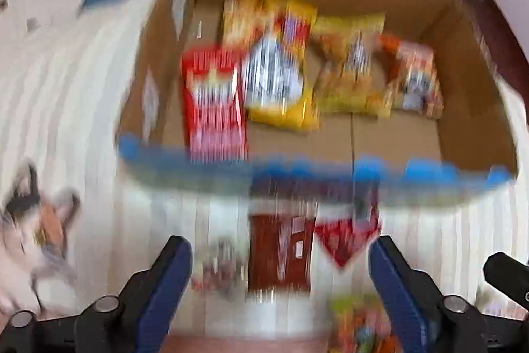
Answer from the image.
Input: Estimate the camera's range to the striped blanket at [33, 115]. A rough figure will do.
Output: 0.29 metres
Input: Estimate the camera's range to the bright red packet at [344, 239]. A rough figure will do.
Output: 0.30 metres
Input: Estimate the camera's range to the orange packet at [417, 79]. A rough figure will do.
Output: 0.33 metres
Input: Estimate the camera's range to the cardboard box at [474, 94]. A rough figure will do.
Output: 0.30 metres
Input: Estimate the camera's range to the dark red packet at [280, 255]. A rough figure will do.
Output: 0.29 metres
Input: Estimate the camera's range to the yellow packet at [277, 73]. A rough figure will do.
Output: 0.31 metres
